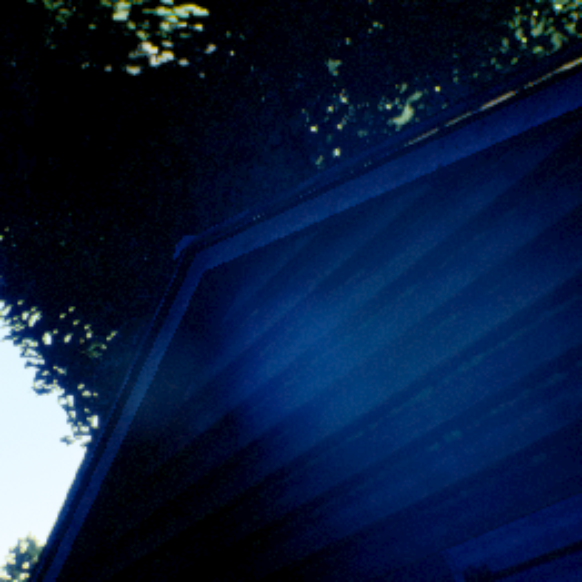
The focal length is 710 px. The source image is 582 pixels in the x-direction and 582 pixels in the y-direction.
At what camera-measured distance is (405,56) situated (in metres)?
15.8

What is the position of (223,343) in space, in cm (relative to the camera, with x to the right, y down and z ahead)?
(-49, 39, 501)

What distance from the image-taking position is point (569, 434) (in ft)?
11.2

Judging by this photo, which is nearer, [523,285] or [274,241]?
[523,285]

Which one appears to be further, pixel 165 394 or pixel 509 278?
pixel 165 394

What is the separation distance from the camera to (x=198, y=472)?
5.16 metres

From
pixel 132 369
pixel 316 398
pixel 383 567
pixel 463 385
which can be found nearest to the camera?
pixel 463 385

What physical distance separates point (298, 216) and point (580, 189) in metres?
1.34

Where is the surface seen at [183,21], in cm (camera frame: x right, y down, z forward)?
(-225, -537, 1502)

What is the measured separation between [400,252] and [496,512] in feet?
4.83

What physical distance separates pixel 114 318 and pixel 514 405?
18793 mm

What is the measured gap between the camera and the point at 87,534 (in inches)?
223

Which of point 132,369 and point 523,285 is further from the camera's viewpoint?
point 132,369

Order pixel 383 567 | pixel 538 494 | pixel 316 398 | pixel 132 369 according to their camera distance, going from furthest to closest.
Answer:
pixel 132 369 → pixel 316 398 → pixel 383 567 → pixel 538 494

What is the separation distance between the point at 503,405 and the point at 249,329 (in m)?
1.82

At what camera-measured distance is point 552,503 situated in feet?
11.4

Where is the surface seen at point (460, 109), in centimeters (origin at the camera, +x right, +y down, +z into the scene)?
(70, -74, 319)

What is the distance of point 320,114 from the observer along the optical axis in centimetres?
1596

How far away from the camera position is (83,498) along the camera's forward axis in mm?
5281

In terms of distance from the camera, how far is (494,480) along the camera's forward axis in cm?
366

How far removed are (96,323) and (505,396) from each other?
1994 centimetres

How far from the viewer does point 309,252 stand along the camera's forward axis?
4510 mm

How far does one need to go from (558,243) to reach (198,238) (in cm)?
196
